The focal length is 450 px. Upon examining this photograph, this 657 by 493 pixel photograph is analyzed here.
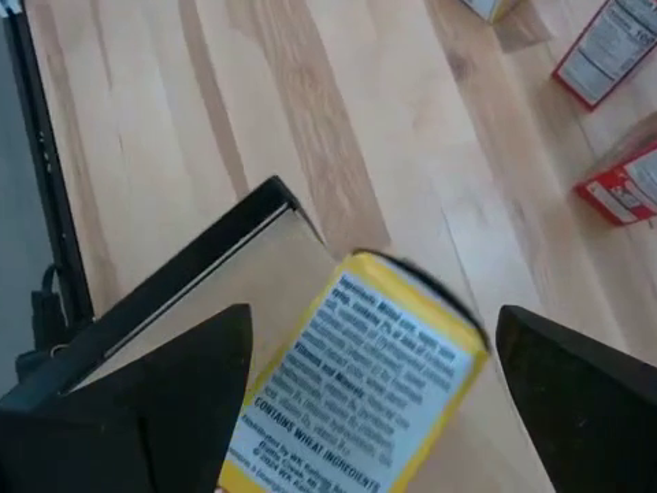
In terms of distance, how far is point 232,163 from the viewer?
345 millimetres

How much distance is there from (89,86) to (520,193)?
0.353 m

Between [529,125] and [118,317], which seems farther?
[529,125]

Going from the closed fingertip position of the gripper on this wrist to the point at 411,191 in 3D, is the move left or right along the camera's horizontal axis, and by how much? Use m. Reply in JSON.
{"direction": "right", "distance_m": 0.049}

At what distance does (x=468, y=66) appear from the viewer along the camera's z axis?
339 mm

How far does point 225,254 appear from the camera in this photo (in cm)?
15.2

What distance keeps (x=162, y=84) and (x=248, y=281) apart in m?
0.253

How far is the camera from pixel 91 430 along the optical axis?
5.1 centimetres

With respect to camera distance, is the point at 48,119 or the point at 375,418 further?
the point at 48,119

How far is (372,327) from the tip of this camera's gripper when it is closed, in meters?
0.007

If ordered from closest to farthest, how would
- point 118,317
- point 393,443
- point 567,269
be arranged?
1. point 393,443
2. point 118,317
3. point 567,269

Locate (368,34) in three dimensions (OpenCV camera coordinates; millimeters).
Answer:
(32, -168, 350)

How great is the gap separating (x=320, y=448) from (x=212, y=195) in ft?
0.863

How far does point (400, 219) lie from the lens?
0.327 meters

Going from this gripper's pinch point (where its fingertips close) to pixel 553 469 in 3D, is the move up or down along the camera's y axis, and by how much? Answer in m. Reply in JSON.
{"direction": "down", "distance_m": 0.023}

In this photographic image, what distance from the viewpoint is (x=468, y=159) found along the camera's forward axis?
0.329 metres

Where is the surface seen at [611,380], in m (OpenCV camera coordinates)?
(0.044, 0.021, 0.067)

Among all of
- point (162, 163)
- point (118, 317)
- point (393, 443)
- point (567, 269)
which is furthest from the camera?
point (162, 163)

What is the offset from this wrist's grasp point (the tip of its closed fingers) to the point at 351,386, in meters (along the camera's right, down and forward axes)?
(-0.007, 0.017, 0.004)

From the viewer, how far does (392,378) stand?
0.113 m

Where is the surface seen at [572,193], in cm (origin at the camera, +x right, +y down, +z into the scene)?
(17.9, -3.8, 31.9)

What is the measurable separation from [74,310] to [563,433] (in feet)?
1.151

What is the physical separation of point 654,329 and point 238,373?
0.324m

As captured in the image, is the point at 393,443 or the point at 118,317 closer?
the point at 393,443

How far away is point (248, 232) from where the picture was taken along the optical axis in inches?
5.99

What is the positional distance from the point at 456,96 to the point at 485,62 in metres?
0.036

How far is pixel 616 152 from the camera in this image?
0.959 feet
